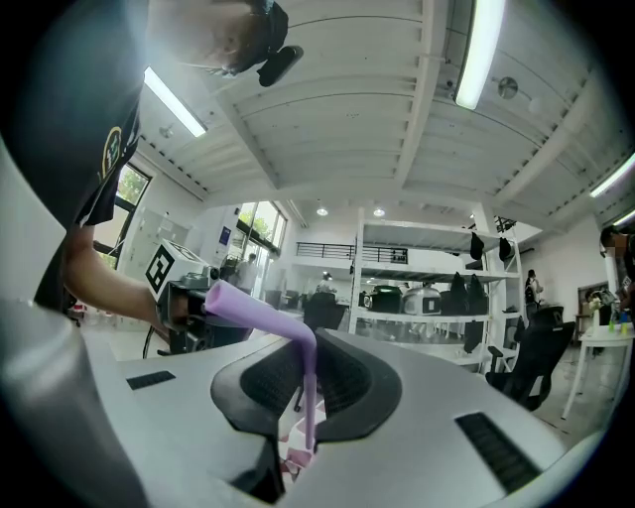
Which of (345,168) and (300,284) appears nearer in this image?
(345,168)

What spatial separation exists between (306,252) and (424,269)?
5.856m

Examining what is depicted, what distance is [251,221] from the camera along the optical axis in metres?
4.457

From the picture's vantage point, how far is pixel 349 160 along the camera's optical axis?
1780mm

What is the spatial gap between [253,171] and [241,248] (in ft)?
9.236

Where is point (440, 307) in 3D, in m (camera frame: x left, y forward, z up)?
(-1.149, 1.137, -0.500)

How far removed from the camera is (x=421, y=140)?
1255 millimetres

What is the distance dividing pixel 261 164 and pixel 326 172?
0.936 m

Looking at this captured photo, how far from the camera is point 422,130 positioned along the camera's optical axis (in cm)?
101.5

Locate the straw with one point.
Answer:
(311, 397)

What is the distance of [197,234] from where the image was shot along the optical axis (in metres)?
2.357

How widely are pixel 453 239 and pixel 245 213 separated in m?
4.807

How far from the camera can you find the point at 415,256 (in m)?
5.334

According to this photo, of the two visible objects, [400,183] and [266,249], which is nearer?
[400,183]

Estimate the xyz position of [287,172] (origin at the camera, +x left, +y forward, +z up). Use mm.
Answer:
(476, 2100, 1260)

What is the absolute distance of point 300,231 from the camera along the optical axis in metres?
6.971

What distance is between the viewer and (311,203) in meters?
6.169

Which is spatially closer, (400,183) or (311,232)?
(400,183)
